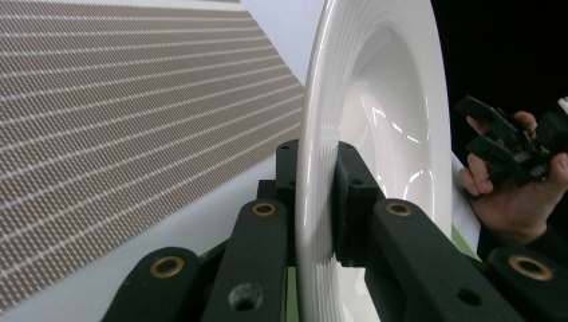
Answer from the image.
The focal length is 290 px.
Q: From the camera, how far is the spot at [419, 176]? Round it.
A: 8 inches
Q: Can you see whether the spot at [336, 246] or the spot at [89, 293] is farther from the camera?
A: The spot at [89, 293]
Q: how far away is the spot at [403, 40] from the camera in this shot
Round it.
A: 6 inches
Q: Tell me the distance from the viewpoint to the spot at [32, 215]. Round it.
A: 5 inches
Q: Estimate the distance that separates the spot at [403, 40] and the spot at [40, 207]. Round it.
A: 8 inches
